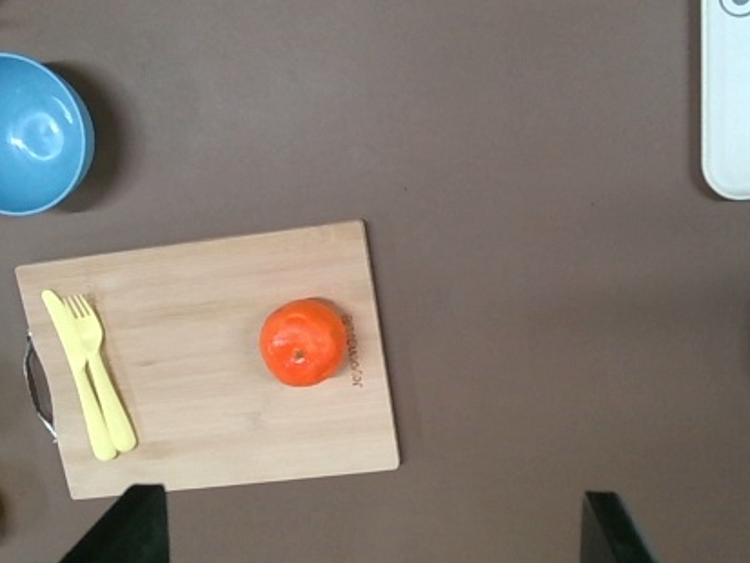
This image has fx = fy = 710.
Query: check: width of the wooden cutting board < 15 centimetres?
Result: No.
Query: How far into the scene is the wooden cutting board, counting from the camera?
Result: ~65.1 centimetres.
